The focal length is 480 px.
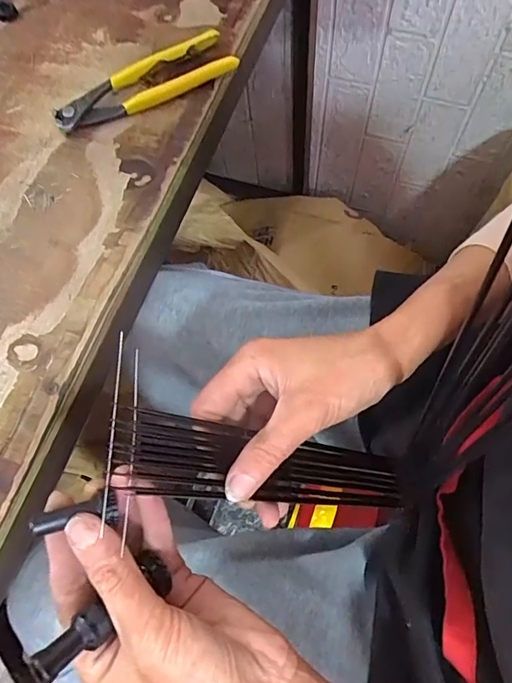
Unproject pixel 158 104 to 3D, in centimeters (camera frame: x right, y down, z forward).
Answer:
(-8.4, -20.4, 41.4)

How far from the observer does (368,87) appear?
74.4cm

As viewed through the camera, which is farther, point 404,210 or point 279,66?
point 404,210

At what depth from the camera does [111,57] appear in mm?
445

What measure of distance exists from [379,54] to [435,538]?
658 mm

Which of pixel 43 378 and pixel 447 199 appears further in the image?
pixel 447 199

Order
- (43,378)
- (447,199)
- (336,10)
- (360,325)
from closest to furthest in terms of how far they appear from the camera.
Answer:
(43,378) → (360,325) → (336,10) → (447,199)

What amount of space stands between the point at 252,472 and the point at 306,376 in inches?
2.34

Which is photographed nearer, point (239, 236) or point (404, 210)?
point (239, 236)

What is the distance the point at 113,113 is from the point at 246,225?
564mm

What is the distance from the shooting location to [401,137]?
820 millimetres

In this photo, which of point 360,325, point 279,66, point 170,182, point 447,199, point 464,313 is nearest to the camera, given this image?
point 464,313

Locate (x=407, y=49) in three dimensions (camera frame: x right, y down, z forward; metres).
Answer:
(0.213, -0.411, 0.678)

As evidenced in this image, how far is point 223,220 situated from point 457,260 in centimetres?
50.6

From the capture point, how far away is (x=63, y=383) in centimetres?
33.8

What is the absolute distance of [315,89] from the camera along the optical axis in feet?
2.564

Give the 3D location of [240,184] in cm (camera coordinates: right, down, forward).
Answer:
(-3.3, -33.8, 103.8)

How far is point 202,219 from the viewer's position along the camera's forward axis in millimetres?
770

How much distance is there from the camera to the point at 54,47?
45.5 cm

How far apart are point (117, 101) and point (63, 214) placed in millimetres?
119

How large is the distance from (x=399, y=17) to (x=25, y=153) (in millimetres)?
525

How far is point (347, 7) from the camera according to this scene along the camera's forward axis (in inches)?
25.09

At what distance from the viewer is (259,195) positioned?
3.410 ft
